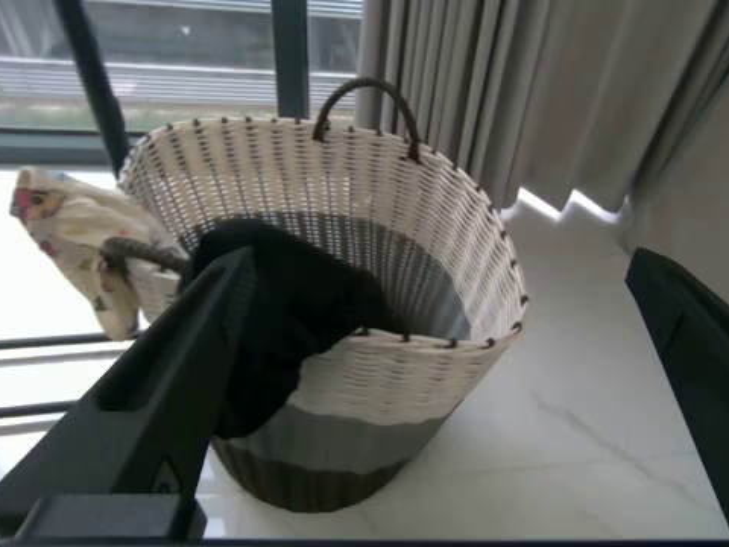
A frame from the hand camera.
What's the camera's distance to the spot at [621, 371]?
I'd estimate 993 mm.
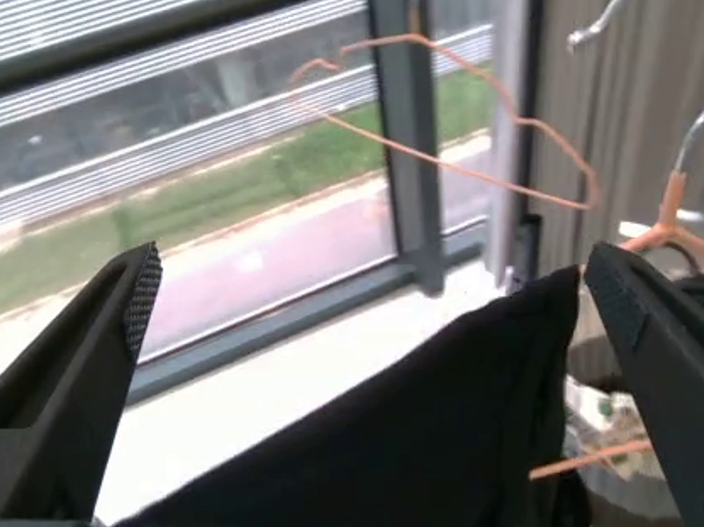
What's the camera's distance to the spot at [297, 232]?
I'd estimate 1627 mm.
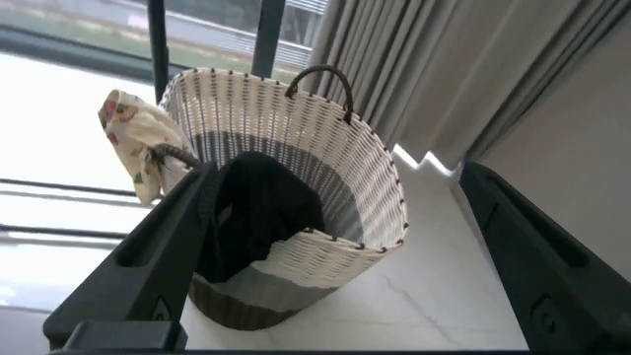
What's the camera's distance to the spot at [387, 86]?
I'd estimate 1169 mm.
